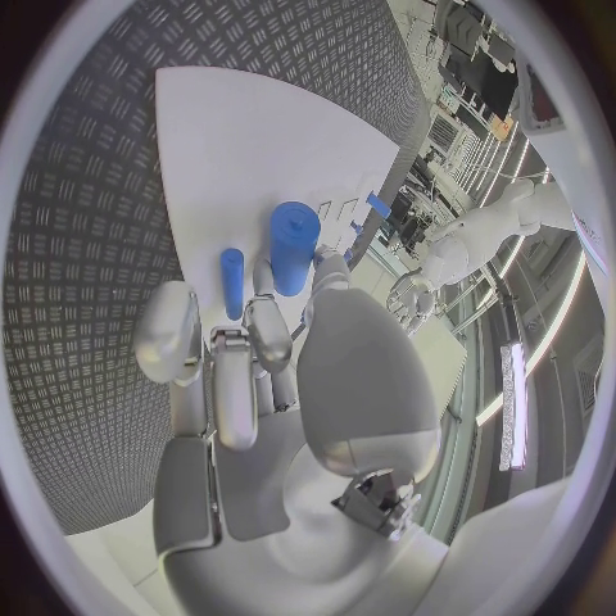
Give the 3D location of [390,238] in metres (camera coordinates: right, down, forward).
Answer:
(0.975, -0.606, 1.707)

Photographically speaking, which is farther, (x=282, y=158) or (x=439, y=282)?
(x=439, y=282)

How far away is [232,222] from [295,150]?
0.056m

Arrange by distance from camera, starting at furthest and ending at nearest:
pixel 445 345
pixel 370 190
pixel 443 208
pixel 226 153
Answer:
pixel 445 345
pixel 443 208
pixel 370 190
pixel 226 153

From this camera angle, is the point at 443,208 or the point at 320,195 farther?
the point at 443,208

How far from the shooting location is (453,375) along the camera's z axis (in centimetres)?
101.3

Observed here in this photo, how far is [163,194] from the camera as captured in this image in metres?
0.057

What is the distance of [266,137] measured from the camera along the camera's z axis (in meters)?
0.076

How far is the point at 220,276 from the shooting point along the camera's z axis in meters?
0.112

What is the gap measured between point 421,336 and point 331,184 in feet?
4.141

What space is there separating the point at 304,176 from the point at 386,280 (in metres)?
1.331

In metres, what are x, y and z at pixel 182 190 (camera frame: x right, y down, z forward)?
(-0.053, -0.041, 0.060)

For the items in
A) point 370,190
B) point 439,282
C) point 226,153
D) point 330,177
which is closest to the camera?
point 226,153

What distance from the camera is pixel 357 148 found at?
5.89 inches

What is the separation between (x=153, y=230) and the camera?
2.39 inches

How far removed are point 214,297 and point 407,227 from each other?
6.171ft

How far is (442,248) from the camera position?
1.021 ft

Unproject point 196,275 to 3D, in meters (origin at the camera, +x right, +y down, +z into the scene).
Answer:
(-0.065, -0.016, 0.095)

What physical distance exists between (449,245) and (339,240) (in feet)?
0.904

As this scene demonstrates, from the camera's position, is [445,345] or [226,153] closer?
[226,153]

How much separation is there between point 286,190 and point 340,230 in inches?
5.81

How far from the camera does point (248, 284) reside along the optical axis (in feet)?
0.473

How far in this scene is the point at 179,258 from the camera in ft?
0.257
